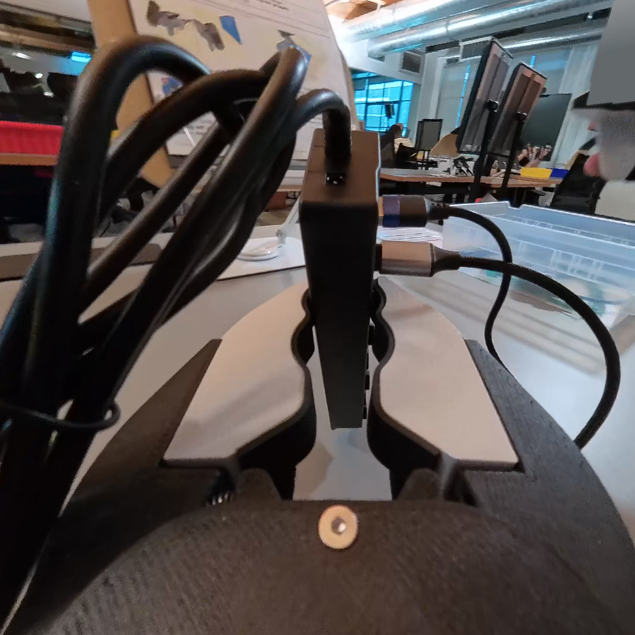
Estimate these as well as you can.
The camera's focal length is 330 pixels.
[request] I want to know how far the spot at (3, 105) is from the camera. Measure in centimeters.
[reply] 203.3cm.
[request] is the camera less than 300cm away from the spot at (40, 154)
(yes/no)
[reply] Yes.
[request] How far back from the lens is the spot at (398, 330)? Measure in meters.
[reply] 0.095m.
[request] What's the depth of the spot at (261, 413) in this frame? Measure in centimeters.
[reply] 7.5cm.
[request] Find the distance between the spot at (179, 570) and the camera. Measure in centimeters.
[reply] 4.9cm.
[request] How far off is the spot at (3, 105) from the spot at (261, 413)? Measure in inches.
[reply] 116.0in.
